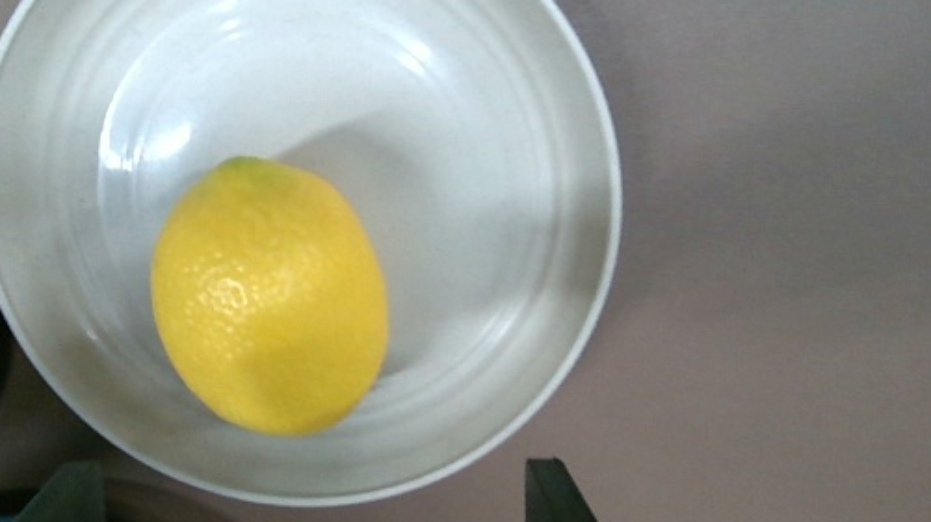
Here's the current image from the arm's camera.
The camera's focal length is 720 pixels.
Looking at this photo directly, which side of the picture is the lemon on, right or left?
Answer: Left
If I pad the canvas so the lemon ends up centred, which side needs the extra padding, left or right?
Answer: Left
